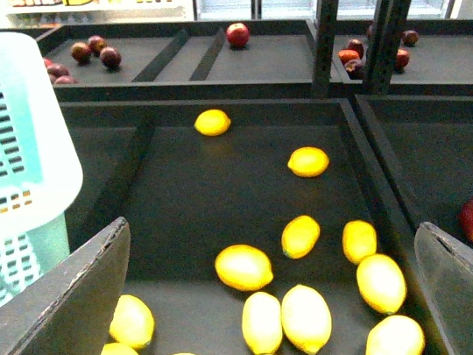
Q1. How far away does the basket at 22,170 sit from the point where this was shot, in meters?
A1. Approximately 0.503 m.

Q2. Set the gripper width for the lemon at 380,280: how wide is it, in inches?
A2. Approximately 2.6 in.

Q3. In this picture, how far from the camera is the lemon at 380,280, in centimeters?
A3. Approximately 49.8 cm.

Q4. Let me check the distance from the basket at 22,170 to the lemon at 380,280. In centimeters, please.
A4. Approximately 54.1 cm.

